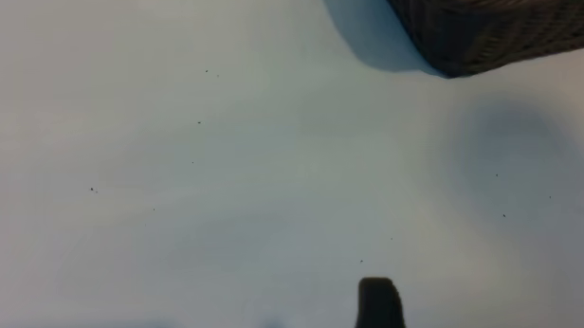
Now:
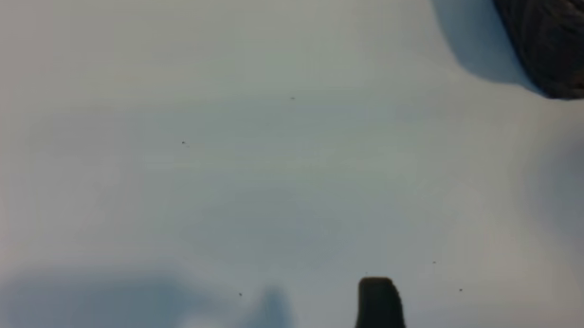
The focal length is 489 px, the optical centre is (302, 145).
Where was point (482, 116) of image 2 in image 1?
[386, 107]
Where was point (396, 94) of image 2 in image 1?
[301, 99]
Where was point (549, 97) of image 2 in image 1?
[448, 77]
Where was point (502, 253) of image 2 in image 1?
[423, 240]
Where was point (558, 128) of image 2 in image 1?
[460, 107]
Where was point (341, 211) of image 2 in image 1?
[261, 229]
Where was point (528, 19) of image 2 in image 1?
[413, 6]
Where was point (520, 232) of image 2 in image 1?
[437, 216]
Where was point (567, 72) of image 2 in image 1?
[458, 52]
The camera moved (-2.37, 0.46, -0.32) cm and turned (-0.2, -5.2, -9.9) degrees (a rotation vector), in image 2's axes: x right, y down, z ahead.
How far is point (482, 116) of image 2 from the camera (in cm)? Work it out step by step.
Match in image 1: (386, 107)
Lens distortion: small
Without the rotation = (386, 107) rotated by (0.2, 5.2, 9.9) degrees = (438, 124)
Shift in x = 438 - 482 = -44 px
Pixels from centre = 438 - 302 = 136 px
Depth = (focal length * move right - pixels from centre * move ahead) / shift = (489 * (-2.37) - 136 * (-0.32)) / (-44) = (-1158.93 - (-43.52)) / (-44) = -1115.41 / (-44) = 25.4 cm
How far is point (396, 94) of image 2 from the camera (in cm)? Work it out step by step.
Match in image 1: (301, 99)
Lens distortion: small
Without the rotation = (301, 99) rotated by (0.2, 5.2, 9.9) degrees = (353, 101)
Shift in x = 353 - 396 = -43 px
Pixels from centre = 353 - 302 = 51 px
Depth = (focal length * move right - pixels from centre * move ahead) / shift = (489 * (-2.37) - 51 * (-0.32)) / (-43) = (-1158.93 - (-16.32)) / (-43) = -1142.61 / (-43) = 26.6 cm
